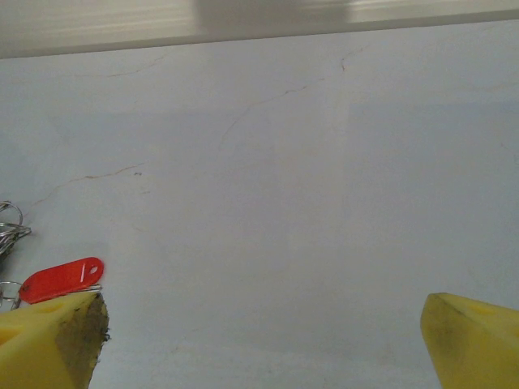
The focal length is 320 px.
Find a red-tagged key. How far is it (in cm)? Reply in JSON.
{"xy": [62, 279], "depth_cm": 19.5}
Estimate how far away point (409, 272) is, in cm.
17.3
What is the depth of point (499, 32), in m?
0.321
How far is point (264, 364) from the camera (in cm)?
15.3
